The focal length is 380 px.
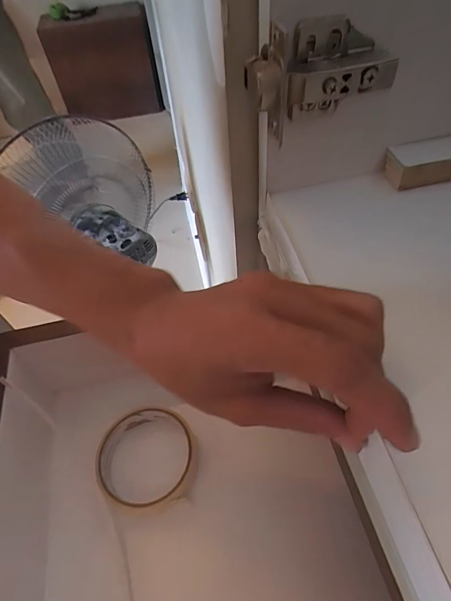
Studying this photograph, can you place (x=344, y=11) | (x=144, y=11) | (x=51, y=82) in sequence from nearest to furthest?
1. (x=344, y=11)
2. (x=51, y=82)
3. (x=144, y=11)

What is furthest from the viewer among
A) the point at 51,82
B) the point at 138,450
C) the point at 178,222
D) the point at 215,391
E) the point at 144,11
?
the point at 144,11

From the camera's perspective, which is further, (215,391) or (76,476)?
(76,476)

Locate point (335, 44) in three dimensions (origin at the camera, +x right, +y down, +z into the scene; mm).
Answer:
(63, -147, 219)

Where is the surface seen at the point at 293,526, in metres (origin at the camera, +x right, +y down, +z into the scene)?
(0.055, 0.182, 0.306)

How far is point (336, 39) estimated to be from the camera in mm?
217

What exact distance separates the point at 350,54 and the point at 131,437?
0.350 m

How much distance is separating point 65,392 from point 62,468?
0.097 m

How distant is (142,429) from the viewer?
0.368m

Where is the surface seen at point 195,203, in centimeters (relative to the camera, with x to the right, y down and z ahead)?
(-8.0, -25.9, 101.6)

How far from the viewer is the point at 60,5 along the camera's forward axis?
1.738 meters

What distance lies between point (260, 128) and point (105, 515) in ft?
1.075

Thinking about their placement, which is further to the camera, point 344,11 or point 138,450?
point 138,450

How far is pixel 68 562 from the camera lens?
1.001 ft

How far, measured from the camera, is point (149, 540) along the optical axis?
31.6 cm

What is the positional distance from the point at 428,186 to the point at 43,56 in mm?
1963

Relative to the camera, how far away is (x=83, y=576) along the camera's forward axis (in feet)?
0.993

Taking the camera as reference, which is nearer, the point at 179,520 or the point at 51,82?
the point at 179,520

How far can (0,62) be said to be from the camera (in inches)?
39.99

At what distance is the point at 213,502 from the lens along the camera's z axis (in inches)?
12.76

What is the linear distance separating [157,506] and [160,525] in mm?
15

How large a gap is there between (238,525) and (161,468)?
8.3 cm

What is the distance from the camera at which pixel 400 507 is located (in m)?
0.184
